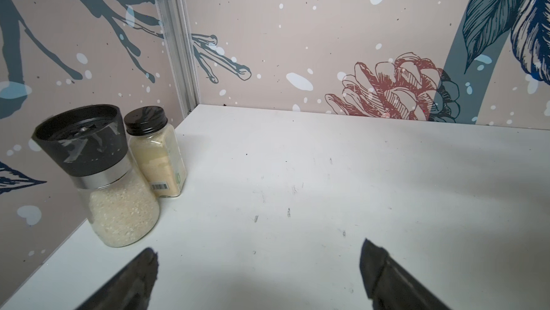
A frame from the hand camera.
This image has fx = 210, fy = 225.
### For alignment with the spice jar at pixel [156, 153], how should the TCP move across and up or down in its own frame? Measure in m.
It's 0.117 meters left and 0.036 meters down in the gripper's frame.

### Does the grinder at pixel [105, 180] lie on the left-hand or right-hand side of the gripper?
Left, as far as I can tell.

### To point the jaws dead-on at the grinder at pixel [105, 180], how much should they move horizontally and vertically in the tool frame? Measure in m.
In the gripper's own frame, pointing the fingers straight at the grinder at pixel [105, 180] calls for a shift of 0.140 meters left and 0.031 meters down.

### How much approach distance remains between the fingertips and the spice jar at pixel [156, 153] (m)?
0.141 meters from the fingertips.

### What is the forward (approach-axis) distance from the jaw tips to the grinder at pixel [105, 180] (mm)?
Around 90 millimeters forward.

